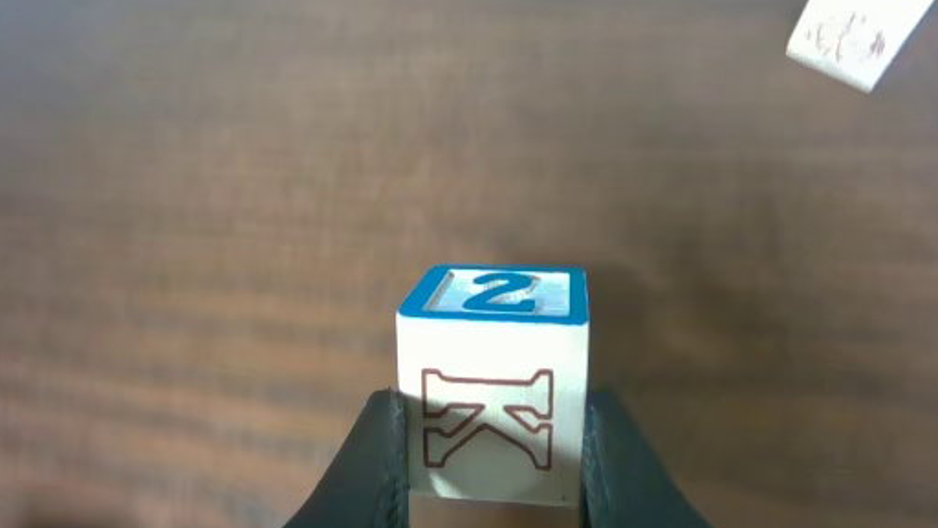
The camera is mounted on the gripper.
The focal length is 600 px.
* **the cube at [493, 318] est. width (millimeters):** 28
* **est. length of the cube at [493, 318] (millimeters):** 39
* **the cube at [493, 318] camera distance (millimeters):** 90
